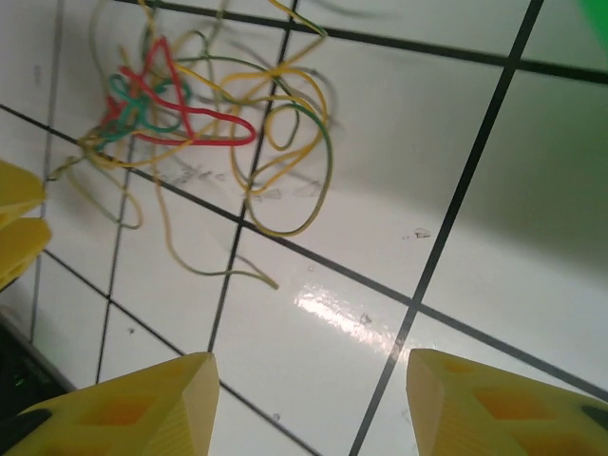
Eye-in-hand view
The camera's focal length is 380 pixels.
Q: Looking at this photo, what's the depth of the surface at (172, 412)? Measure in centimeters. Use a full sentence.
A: The surface at (172, 412) appears at a camera distance of 6.5 cm.
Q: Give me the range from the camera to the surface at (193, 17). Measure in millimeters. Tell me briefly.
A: The depth of the surface at (193, 17) is 206 mm.
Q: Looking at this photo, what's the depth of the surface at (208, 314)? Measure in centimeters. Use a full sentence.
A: The camera is separated from the surface at (208, 314) by 22.4 cm.
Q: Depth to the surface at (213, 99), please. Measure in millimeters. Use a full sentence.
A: From where the picture was taken, the surface at (213, 99) is about 205 mm away.
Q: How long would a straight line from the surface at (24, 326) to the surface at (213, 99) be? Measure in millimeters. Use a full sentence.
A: The segment joining the surface at (24, 326) and the surface at (213, 99) has a length of 304 mm.
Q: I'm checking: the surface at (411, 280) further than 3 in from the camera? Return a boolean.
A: True
